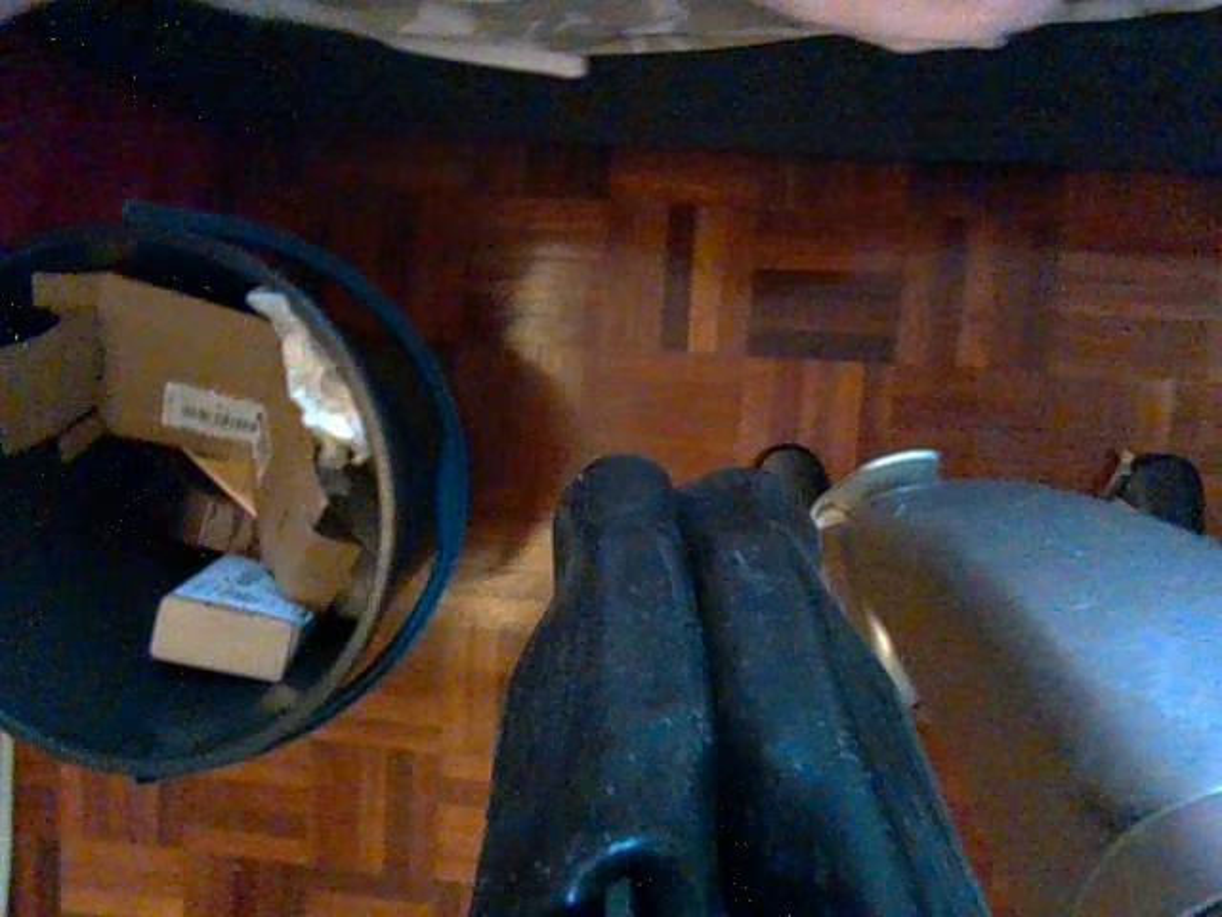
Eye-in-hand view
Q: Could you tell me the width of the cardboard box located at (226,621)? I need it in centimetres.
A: 8.5
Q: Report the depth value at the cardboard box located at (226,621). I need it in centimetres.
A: 48.4
